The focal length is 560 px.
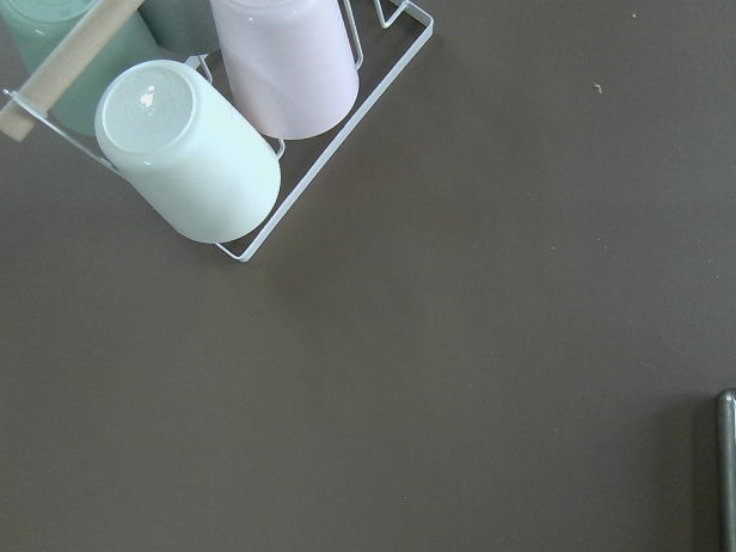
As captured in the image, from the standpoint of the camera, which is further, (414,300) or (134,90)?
(414,300)

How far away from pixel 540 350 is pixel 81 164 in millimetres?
370

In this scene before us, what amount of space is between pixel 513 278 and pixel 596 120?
13.2 centimetres

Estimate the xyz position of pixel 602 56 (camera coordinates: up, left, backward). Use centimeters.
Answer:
(16.2, -17.3, -41.2)

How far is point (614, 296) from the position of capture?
386 mm

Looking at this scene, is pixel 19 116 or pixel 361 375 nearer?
pixel 19 116

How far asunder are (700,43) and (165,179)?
391mm

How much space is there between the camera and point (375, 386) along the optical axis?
1.275ft

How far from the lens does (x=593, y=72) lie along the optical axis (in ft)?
1.347

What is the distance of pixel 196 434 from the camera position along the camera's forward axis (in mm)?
392

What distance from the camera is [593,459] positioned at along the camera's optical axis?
0.370 metres

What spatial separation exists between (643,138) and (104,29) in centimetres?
35.1

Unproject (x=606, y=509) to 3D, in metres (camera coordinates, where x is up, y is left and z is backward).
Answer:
(-0.153, -0.156, -0.364)

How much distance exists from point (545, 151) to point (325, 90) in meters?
0.183

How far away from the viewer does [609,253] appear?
39.0cm

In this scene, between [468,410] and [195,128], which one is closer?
[195,128]

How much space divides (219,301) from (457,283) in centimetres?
17.3

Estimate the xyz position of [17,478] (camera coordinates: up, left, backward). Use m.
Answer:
(-0.146, 0.253, -0.397)

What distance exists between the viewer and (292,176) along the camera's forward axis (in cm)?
41.3

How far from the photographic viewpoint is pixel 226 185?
282mm

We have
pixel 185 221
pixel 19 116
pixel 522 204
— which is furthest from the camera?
pixel 522 204

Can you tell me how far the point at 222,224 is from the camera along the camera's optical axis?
305 millimetres

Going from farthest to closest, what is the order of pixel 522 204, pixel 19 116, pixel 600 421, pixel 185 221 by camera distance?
pixel 522 204
pixel 600 421
pixel 185 221
pixel 19 116
